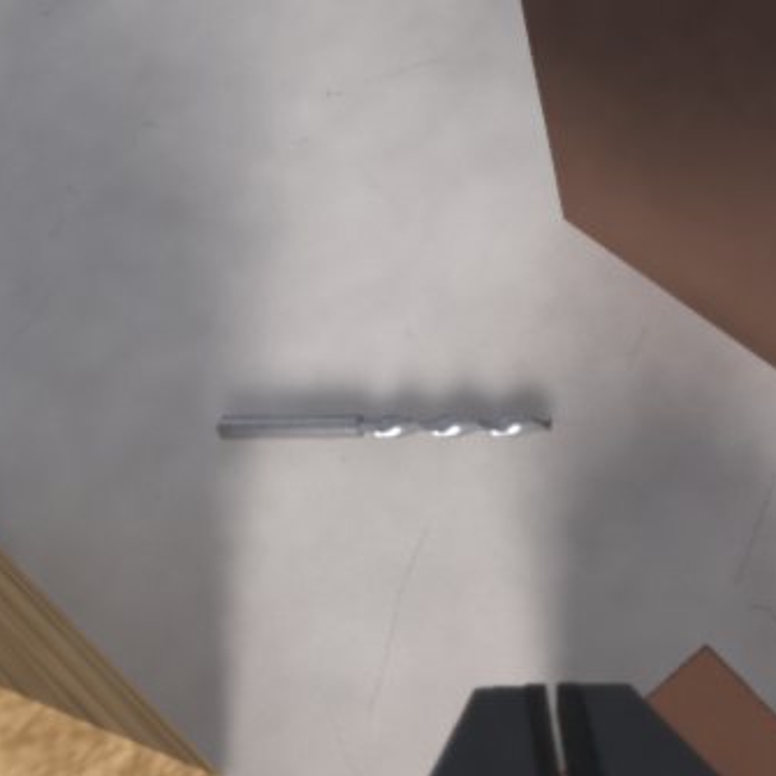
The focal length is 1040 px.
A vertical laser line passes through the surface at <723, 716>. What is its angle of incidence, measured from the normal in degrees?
0

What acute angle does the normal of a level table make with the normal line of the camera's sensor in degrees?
34

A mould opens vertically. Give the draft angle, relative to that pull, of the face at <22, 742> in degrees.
0

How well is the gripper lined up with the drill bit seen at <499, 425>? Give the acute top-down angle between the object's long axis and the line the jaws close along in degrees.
7

